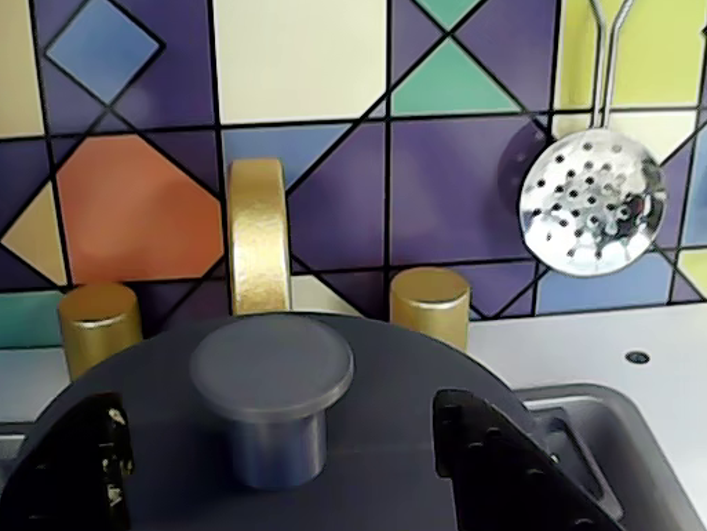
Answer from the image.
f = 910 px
Q: How far off is the spot at pixel (436, 206) from whoever took this picture? (Unit: centimetres)
A: 32.5 centimeters.
Q: How far off is the spot at pixel (128, 320) from whoever took this picture? (Unit: centimetres)
A: 29.3 centimeters.
Q: How far off is the spot at pixel (199, 388) from whoever took this picture? (Unit: centimetres)
A: 14.6 centimeters.
Q: How far off is the spot at pixel (232, 408) from whoever took this picture? (Unit: centimetres)
A: 14.0 centimeters.
Q: How far off is the spot at pixel (201, 466) from whoever took this picture? (Unit: centimetres)
A: 15.7 centimeters.
Q: How far off is the lid @ (335, 464) from whoever took this picture? (Unit: centimetres)
A: 15.8 centimeters.
Q: What is the depth value of the spot at pixel (578, 276)? (Unit: centimetres)
A: 33.0 centimeters.
